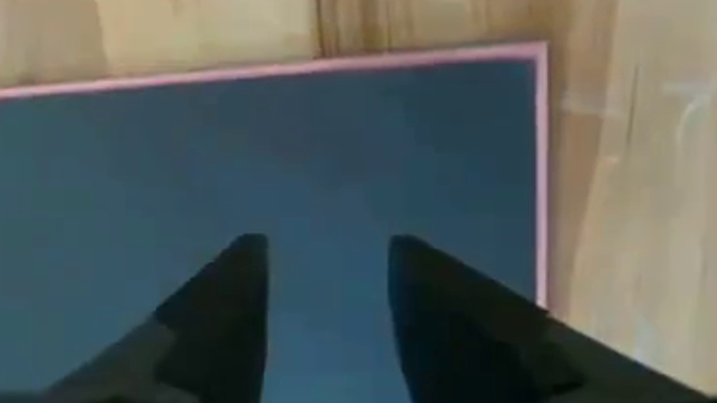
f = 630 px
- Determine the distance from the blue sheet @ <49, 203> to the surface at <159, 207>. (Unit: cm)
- Straight line: 3.0 cm.
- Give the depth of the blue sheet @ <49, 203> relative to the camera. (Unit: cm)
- Roughly 15.2 cm from the viewpoint.
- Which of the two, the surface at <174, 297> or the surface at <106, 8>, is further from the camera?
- The surface at <106, 8>.
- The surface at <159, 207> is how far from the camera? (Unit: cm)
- Roughly 15.0 cm from the viewpoint.
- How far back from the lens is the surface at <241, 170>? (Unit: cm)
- Roughly 14.5 cm from the viewpoint.
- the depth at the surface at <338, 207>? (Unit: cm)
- It's about 14.6 cm away.
